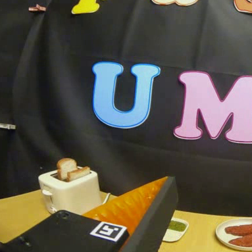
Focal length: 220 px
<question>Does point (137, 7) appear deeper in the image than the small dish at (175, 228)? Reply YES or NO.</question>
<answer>YES.</answer>
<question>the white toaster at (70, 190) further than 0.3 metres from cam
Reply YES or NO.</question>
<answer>YES.</answer>
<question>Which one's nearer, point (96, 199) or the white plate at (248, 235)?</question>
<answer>white plate at (248, 235)</answer>
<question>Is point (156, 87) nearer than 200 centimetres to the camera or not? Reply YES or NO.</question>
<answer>YES.</answer>
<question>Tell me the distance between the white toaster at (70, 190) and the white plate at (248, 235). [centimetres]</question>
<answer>54.3</answer>
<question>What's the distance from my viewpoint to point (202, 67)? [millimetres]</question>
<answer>774</answer>
